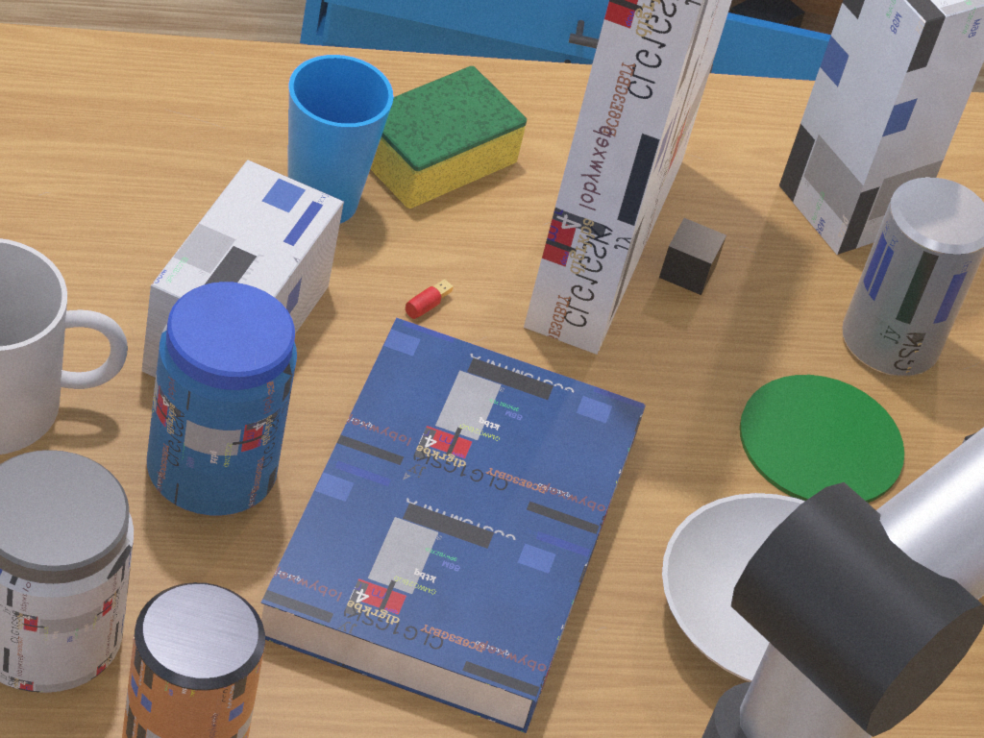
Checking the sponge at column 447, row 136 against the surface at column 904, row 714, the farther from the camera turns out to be the sponge at column 447, row 136.
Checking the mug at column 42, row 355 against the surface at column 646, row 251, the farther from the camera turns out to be the surface at column 646, row 251.
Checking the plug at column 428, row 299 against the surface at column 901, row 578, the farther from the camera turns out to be the plug at column 428, row 299.
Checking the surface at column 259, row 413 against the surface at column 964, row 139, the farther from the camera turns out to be the surface at column 964, row 139.
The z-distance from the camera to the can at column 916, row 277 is 1.65 meters.
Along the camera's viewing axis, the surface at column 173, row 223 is 1.70 meters out.
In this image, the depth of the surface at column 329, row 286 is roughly 1.68 meters.
